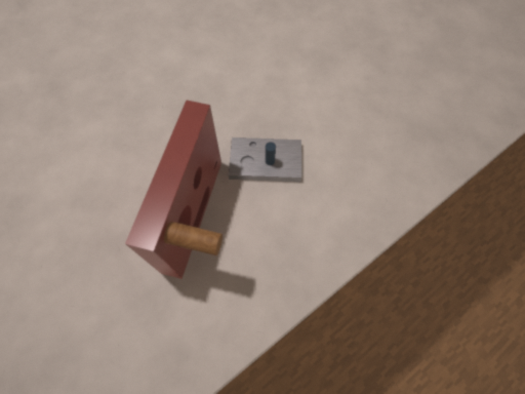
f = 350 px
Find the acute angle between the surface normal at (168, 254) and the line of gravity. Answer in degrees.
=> 90
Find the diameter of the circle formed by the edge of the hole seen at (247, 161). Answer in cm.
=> 2
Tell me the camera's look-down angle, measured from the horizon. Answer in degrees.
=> 66
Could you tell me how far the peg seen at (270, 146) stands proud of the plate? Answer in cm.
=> 4
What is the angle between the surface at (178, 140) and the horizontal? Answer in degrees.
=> 0
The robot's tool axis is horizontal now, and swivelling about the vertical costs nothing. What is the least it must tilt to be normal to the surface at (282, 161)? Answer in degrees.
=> 90
